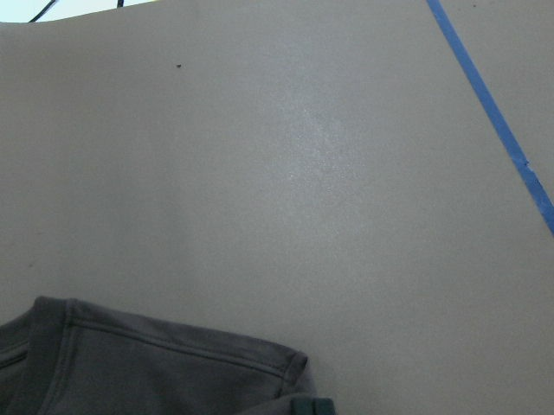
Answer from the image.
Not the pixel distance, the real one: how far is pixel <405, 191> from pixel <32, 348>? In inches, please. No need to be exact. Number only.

10

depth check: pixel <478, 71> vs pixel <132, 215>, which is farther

pixel <478, 71>

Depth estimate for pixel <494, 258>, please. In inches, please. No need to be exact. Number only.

10

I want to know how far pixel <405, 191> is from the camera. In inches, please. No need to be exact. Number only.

10

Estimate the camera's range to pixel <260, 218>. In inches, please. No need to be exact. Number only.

10

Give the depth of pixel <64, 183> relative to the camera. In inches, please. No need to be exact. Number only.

11

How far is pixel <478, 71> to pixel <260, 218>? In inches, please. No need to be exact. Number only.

8

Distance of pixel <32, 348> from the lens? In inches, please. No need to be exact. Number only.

9

